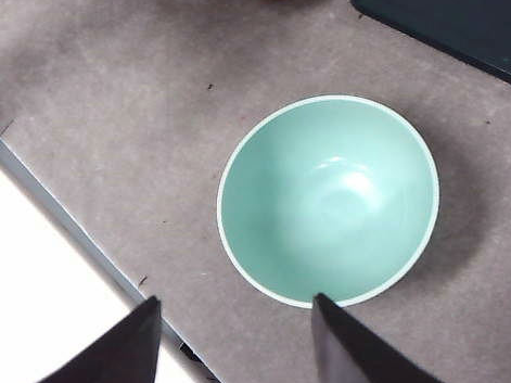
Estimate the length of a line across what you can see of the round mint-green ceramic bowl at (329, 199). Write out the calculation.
Physical span ≈ 12.2 cm
Edge pixels: (217, 201), (439, 201)
Span in pixels = 439 - 217 = 222 px
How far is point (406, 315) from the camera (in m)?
0.280
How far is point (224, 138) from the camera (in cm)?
36.4
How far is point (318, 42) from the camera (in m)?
0.358
